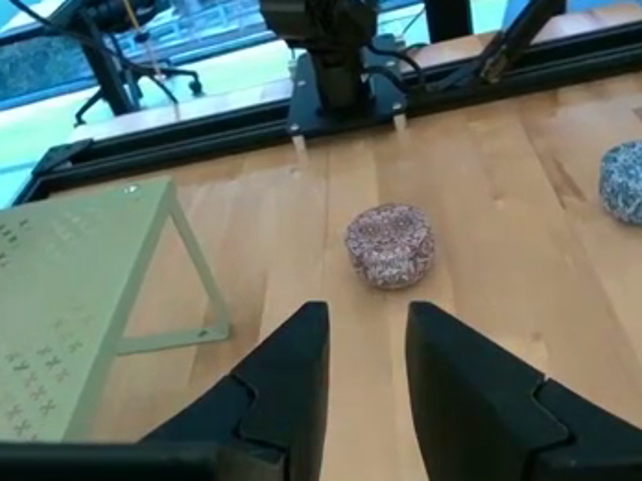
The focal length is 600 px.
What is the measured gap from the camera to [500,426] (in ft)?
0.215

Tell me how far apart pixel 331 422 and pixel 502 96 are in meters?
0.412

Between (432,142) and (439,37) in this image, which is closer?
(432,142)

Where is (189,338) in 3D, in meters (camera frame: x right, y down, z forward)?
(-0.102, 0.075, 0.462)

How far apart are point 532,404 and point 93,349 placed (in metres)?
0.235

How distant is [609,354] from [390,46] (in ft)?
1.480

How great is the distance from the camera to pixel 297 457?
64 millimetres

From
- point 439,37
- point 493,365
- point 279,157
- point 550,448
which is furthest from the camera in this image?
point 439,37

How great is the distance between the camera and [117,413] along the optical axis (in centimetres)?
42.0

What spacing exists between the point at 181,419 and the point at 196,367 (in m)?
0.387

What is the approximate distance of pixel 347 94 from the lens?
2.059ft

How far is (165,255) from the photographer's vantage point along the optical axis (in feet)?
1.826

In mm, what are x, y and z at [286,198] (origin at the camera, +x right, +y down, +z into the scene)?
(-33, -41, 580)

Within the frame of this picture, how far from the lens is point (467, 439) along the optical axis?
0.076 meters

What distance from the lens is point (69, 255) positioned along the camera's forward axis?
0.327 m

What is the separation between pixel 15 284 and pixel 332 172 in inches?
13.47

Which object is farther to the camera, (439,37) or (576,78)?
(439,37)

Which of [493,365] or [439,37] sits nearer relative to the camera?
[493,365]

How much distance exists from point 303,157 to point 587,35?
33.6cm

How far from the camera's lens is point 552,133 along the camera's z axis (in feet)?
1.834

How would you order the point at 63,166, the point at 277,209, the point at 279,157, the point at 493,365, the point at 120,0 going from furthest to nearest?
the point at 120,0
the point at 63,166
the point at 279,157
the point at 277,209
the point at 493,365

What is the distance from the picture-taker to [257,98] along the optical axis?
740mm

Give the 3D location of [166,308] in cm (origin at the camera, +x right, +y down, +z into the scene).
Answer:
(-12.8, 5.7, 49.6)
